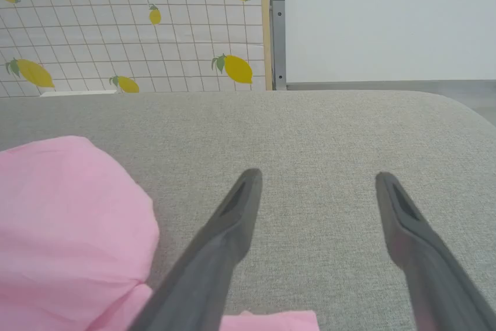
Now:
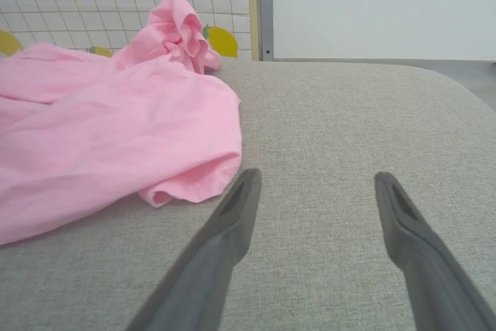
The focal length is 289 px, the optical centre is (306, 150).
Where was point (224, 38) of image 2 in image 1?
[239, 65]
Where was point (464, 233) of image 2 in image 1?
[477, 258]
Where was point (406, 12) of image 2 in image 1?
[414, 35]
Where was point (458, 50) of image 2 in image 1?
[467, 70]
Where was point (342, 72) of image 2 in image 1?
[353, 100]
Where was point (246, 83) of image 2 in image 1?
[264, 113]
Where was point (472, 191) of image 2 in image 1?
[484, 217]
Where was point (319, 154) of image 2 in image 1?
[335, 182]
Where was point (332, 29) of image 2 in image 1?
[342, 54]
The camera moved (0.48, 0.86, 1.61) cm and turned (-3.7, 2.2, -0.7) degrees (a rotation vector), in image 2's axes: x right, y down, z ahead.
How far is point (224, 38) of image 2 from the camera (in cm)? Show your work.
Match in image 1: (239, 65)
Lens distortion: small
Corrected for the turn = (239, 65) rotated by (3.7, -2.2, 0.7) degrees = (227, 42)
Parallax in y = 42 − 38 = 4 px, too small to triangulate
Estimated depth ≈ 83.7 cm
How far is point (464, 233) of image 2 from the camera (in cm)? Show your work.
Match in image 1: (477, 258)
Lens distortion: small
Corrected for the turn = (477, 258) rotated by (3.7, -2.2, 0.7) degrees = (458, 237)
Parallax in x = 458 − 464 = -6 px, too small to triangulate
Estimated depth ≈ 19.9 cm
